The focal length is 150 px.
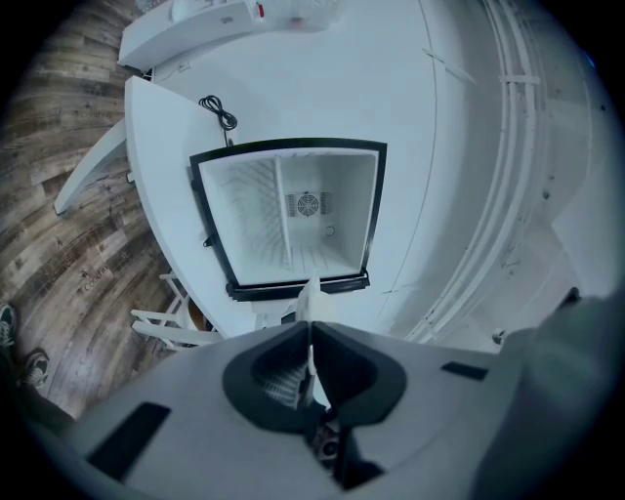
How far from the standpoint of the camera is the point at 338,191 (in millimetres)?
538

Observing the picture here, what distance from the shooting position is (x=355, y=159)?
38.5cm

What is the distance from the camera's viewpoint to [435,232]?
1.264m

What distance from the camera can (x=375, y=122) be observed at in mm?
737

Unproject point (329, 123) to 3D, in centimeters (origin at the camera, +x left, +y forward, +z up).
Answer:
(-8.7, 58.0, 60.9)

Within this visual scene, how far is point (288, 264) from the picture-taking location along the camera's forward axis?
523 mm

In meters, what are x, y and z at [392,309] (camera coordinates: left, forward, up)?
(-1.196, 1.943, -0.889)

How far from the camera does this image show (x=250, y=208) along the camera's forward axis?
52.5 cm

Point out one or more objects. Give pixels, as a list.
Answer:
- plate [309,301]

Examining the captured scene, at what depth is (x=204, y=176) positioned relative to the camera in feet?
0.894

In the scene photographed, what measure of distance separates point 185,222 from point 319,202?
0.441m

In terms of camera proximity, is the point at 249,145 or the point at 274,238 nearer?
the point at 249,145

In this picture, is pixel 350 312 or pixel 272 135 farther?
pixel 350 312

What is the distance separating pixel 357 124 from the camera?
702mm

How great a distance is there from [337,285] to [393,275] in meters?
1.362

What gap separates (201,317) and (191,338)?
0.126m

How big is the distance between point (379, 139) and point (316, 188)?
73.0cm
